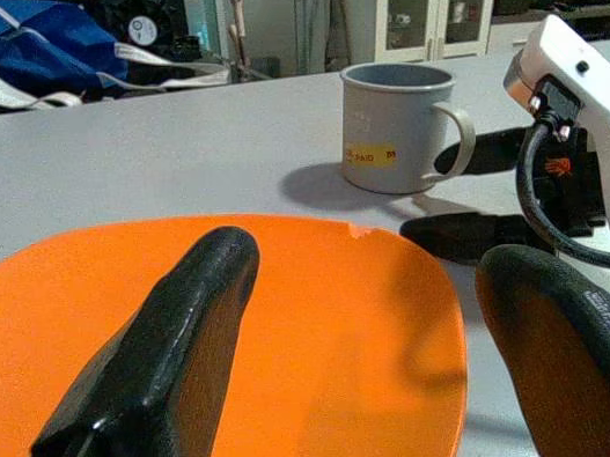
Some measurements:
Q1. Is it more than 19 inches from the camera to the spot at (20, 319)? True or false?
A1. False.

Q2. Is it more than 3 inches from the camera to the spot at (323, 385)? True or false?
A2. True.

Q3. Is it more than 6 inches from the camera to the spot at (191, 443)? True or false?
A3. False.

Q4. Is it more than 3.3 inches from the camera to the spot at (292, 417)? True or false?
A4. True.

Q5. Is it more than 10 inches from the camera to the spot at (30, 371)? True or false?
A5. False.

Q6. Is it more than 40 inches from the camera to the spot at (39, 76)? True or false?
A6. False.

